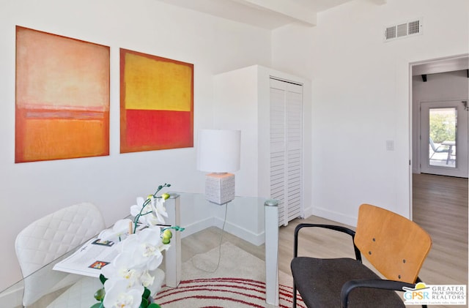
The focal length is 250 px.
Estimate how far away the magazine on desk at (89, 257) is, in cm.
120.2
